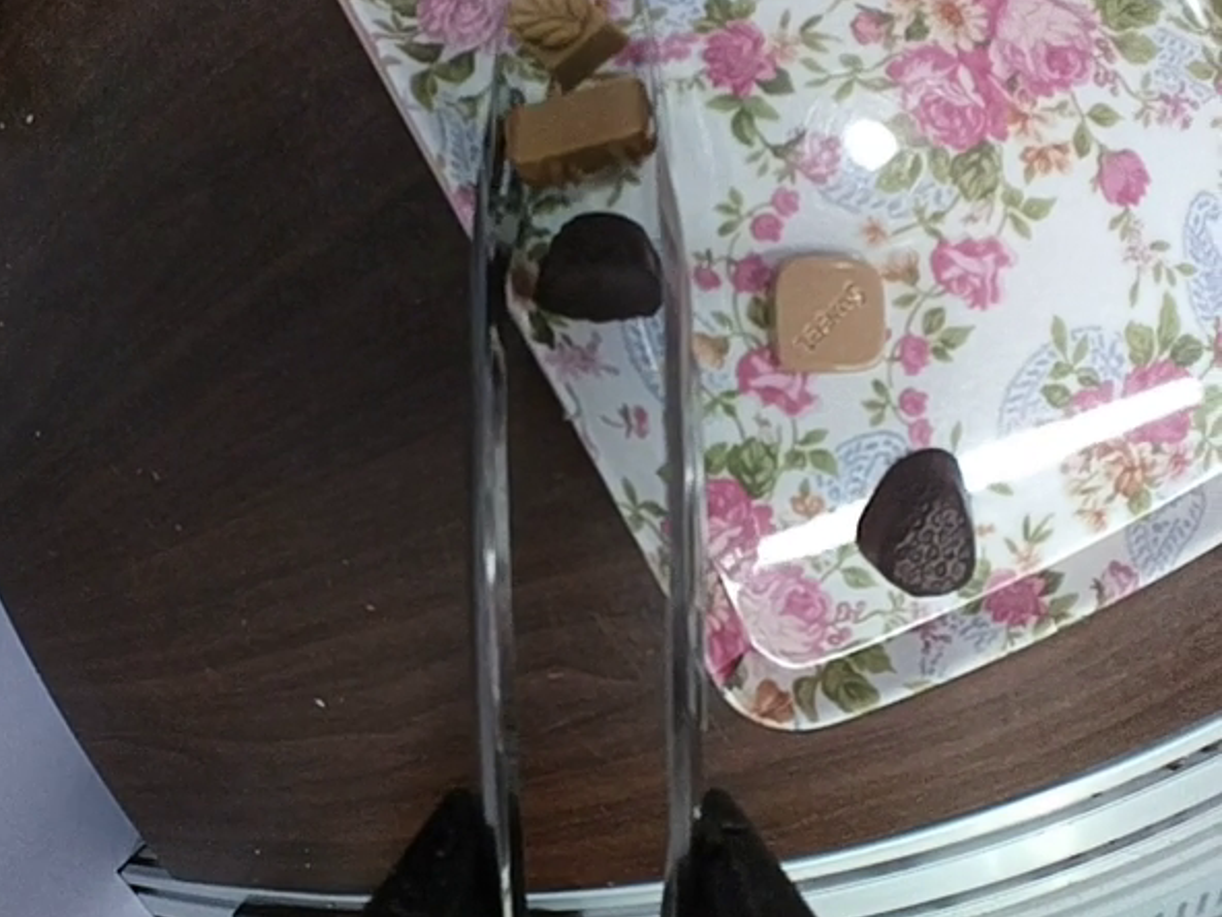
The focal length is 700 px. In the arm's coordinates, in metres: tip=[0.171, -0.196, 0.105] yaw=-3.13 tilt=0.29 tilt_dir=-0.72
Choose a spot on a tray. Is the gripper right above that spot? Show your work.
Tray: at (779, 60)
Spot straight below the gripper: (665, 574)
Error right in the picture: about 0.027 m
Error up in the picture: about 0.131 m
Picture right, in the arm's axes = (cos(yaw), sin(yaw)) = (cos(-3.13), sin(-3.13)) = (-1.000, -0.012)
Picture up, in the arm's axes = (-sin(yaw), cos(yaw)) = (0.012, -1.000)
Move = error right * picture right + error up * picture up = 0.027 * (-1.000, -0.012) + 0.131 * (0.012, -1.000) = (-0.025, -0.131) m
Goal = tip + move = (0.171, -0.196) + (-0.025, -0.131) = (0.146, -0.327) m
Distance to move = sqrt((-0.025)^2 + (-0.131)^2) = 0.133 m
Lined up (within 0.02 m)? 0.133 >= 0.02, so no
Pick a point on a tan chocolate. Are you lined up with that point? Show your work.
Tan chocolate: at (830, 323)
Spot straight below the gripper: (665, 574)
Error right in the picture: about 0.037 m
Error up in the picture: about 0.070 m
Picture right, in the arm's axes = (cos(yaw), sin(yaw)) = (cos(-3.13), sin(-3.13)) = (-1.000, -0.012)
Picture up, in the arm's axes = (-sin(yaw), cos(yaw)) = (0.012, -1.000)
Move = error right * picture right + error up * picture up = 0.037 * (-1.000, -0.012) + 0.070 * (0.012, -1.000) = (-0.036, -0.070) m
Goal = tip + move = (0.171, -0.196) + (-0.036, -0.070) = (0.135, -0.266) m
Distance to move = sqrt((-0.036)^2 + (-0.070)^2) = 0.079 m
Lined up (within 0.02 m)? 0.079 >= 0.02, so no
